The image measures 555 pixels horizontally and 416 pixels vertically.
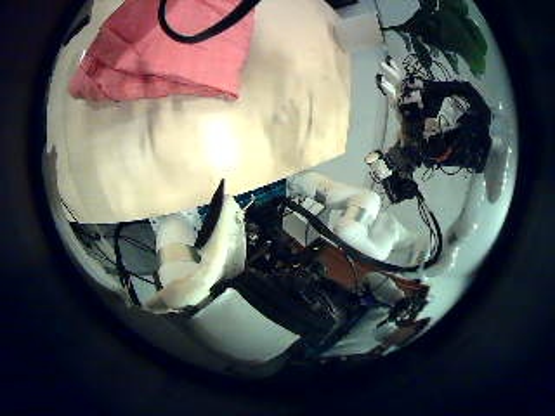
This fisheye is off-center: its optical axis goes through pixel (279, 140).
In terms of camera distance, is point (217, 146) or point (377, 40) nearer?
point (217, 146)

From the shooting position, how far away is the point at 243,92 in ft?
0.906

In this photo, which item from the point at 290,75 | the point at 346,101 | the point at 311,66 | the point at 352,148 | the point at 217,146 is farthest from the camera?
the point at 352,148

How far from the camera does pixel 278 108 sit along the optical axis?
0.346 m

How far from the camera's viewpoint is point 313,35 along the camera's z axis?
0.379 meters

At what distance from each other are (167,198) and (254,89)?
1.011ft

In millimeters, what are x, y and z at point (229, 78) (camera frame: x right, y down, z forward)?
(-87, -108, 208)

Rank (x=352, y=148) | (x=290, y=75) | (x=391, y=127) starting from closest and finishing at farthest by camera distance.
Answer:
(x=290, y=75), (x=391, y=127), (x=352, y=148)

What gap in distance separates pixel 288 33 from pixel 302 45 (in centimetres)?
6.4

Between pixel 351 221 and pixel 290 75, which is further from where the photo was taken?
pixel 290 75

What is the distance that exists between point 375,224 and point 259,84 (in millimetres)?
479

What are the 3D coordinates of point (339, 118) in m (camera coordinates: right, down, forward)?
(0.284, -0.104, 0.590)

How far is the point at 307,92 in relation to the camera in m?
0.412

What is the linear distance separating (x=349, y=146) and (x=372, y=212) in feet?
2.676

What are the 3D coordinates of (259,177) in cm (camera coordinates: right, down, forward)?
(-5.5, 10.2, 34.9)

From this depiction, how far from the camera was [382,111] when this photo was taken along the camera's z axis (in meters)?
0.776

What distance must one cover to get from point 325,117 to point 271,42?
1.108 ft

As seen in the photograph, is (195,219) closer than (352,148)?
Yes

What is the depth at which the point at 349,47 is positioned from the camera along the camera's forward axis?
1.514 ft

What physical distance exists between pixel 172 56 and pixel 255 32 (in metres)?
0.215

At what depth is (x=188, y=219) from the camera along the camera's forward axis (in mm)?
245

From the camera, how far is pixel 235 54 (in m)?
0.204

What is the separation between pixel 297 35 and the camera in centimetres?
33.6
